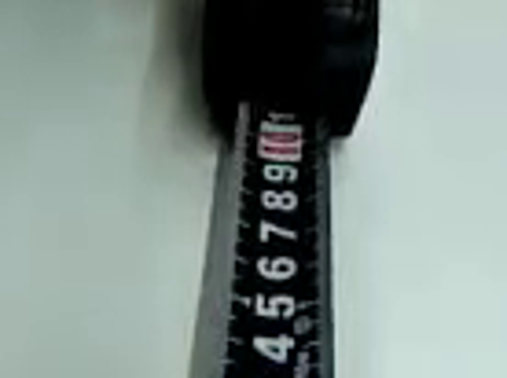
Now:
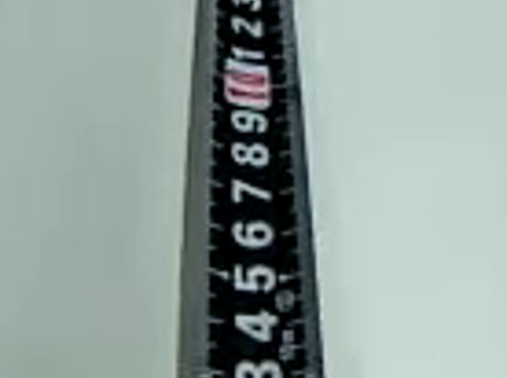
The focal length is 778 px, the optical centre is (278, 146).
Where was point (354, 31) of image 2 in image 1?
out of view
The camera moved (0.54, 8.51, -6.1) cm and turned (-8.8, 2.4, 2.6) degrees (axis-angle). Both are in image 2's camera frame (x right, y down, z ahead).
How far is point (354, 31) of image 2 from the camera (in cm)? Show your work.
Match in image 1: out of view, so can't triangulate
Depth by eye ≈ 20.6 cm
